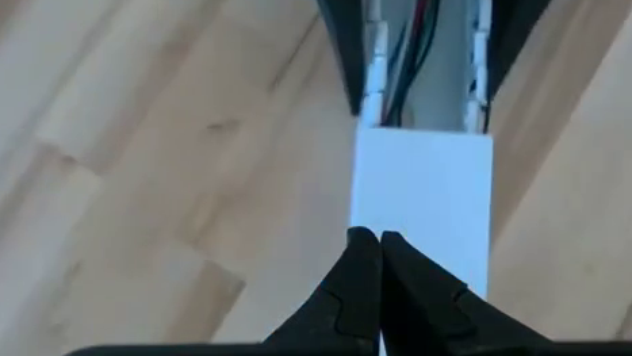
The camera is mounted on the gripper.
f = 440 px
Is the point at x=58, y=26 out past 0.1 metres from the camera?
Yes.
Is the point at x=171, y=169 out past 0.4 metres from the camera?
No.
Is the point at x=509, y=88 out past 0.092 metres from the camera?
Yes.
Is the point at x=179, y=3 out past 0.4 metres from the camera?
No.
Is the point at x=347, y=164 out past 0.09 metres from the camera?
Yes.
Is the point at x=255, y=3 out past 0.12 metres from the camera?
Yes.
